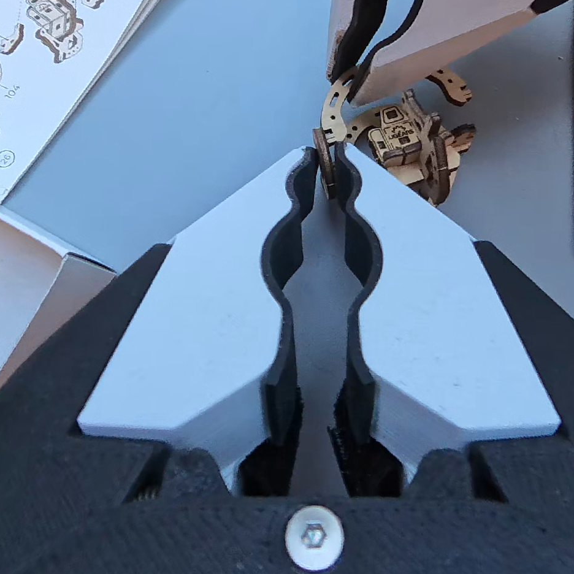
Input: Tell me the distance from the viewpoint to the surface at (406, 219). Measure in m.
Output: roughly 0.099 m
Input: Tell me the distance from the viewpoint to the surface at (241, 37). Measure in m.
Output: roughly 0.174 m
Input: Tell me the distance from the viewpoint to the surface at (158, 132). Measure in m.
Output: roughly 0.171 m
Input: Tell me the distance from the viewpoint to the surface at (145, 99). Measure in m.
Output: roughly 0.173 m
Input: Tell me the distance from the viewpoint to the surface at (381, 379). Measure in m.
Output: roughly 0.073 m
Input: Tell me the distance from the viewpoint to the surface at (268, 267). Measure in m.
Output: roughly 0.092 m
